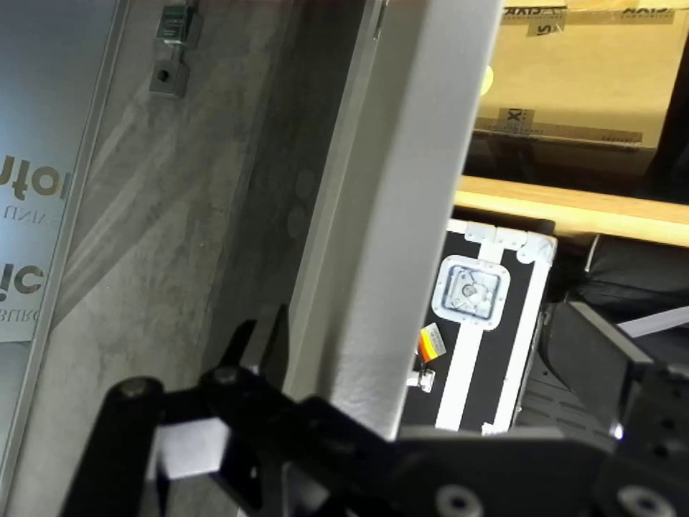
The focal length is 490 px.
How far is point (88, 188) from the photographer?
1353mm

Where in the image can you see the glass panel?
[3, 240]

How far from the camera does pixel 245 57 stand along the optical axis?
1185mm

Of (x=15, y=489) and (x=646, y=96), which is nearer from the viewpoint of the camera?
(x=646, y=96)

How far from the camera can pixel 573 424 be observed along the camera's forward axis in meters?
0.821

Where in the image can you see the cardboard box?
(578, 79)

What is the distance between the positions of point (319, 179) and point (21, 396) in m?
1.052

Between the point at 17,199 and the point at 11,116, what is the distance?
0.208m

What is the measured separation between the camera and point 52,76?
124.6 cm

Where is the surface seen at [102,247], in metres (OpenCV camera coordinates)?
(-0.659, -0.030, 1.308)

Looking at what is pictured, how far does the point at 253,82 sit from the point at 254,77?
0.034 ft

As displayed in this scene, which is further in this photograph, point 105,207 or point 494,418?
point 105,207

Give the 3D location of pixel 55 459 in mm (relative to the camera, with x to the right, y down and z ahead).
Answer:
(-788, 549, 1302)

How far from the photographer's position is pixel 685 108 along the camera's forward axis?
83.8cm

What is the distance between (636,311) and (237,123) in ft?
2.966

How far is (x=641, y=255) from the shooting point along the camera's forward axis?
732mm

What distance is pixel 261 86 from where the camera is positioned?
115.9cm

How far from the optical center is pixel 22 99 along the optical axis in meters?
1.193

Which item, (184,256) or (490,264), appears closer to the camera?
(490,264)
